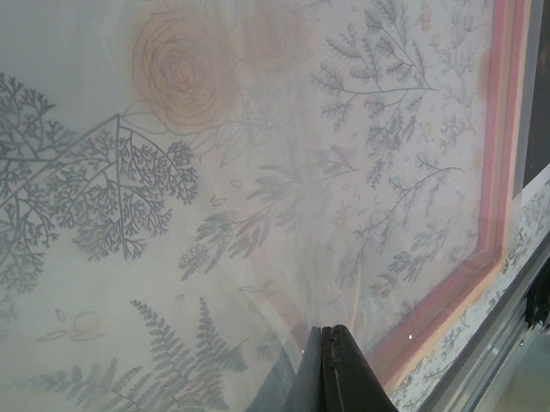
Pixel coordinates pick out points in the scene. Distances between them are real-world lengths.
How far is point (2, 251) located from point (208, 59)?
88 millimetres

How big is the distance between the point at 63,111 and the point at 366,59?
0.467 ft

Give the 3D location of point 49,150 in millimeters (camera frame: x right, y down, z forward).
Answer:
(-64, -16, 121)

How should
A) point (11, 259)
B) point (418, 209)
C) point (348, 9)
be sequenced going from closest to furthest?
point (11, 259) → point (348, 9) → point (418, 209)

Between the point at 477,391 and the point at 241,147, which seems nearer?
the point at 241,147

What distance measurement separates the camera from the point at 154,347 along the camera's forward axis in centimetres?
15.7

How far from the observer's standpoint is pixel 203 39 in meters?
0.143

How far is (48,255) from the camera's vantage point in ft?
0.415

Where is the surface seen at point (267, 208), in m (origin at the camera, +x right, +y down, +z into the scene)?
(-0.003, 0.001, 0.179)

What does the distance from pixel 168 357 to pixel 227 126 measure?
0.093m

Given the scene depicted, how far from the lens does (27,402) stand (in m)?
0.132

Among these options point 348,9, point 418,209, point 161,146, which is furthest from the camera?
point 418,209

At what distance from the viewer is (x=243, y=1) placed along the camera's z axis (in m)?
0.150

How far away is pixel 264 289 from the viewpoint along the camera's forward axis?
0.189m

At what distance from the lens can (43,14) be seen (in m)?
0.112

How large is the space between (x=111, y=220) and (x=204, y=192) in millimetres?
35

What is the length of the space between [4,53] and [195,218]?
0.076 meters

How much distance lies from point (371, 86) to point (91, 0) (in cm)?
13.7

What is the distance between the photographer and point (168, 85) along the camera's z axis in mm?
138

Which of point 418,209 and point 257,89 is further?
point 418,209

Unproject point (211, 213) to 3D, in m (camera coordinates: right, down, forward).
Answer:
(-0.024, 0.003, 0.161)

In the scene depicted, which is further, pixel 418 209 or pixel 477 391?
pixel 477 391

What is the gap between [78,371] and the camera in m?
0.140
